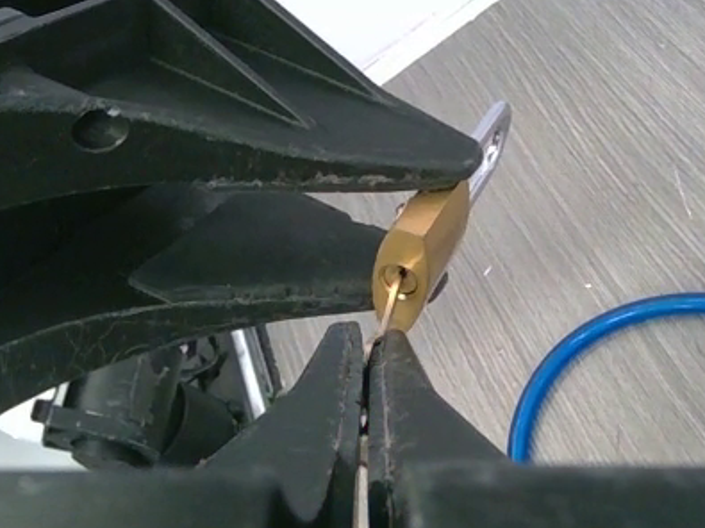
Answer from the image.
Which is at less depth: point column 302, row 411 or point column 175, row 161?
Point column 302, row 411
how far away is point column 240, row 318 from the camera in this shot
0.18 m
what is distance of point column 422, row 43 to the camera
0.65 m
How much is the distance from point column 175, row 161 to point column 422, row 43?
0.53 m
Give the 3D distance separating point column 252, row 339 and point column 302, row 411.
0.50 m
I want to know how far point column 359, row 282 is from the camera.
0.18 m
